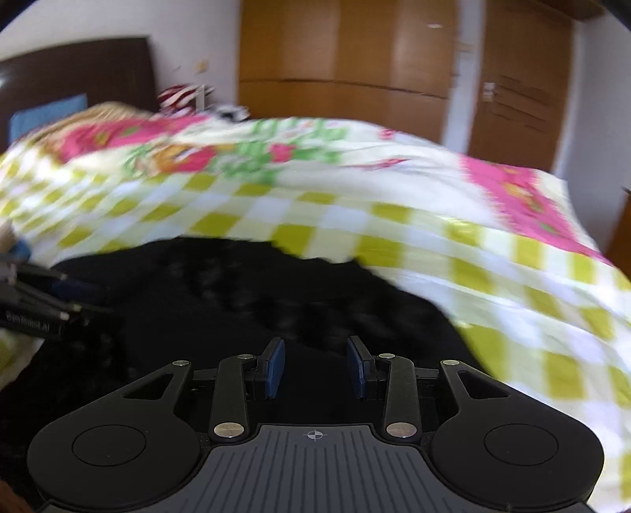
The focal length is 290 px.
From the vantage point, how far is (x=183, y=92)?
1.331 meters

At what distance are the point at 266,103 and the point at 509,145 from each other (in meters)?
2.118

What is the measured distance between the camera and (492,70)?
67.32 inches

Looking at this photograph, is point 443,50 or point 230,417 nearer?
point 230,417

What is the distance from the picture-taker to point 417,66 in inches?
61.32

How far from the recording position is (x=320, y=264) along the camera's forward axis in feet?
1.053

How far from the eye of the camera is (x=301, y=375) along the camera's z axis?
0.698 feet

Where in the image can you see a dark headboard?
[79, 79]

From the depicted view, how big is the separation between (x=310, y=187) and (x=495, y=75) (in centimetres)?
251.8

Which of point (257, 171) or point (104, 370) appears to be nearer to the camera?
point (104, 370)

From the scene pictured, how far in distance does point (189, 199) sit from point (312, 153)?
1.202ft

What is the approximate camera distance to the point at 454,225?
396 mm

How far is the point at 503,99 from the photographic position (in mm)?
1815

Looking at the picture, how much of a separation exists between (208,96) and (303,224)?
1.581 meters

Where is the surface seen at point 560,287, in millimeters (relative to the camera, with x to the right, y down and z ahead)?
(356, 20, 320)

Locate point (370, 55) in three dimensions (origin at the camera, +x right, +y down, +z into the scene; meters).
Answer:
(0.376, -1.517, 1.602)

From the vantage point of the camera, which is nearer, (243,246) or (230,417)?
(230,417)

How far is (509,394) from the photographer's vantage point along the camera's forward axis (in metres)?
0.063
